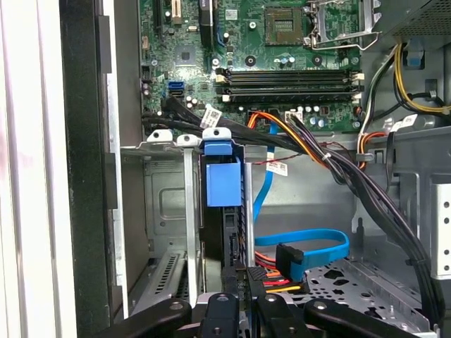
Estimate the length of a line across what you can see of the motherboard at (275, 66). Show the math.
Physical span ≈ 24.3 cm
Opposite edges: (141, 66), (359, 66)
Apparent span = 359 - 141 = 218 px
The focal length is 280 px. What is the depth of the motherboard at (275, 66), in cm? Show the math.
Distance from the camera = focal length · physical span / apparent span = 280 · 24.3 / 218 = 31.2 cm
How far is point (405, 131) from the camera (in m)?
0.246
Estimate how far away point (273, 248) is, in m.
0.335
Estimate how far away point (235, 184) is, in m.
0.172
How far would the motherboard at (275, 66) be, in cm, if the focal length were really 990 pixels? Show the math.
Distance from the camera = focal length · physical span / apparent span = 990 · 24.3 / 218 = 110.4 cm
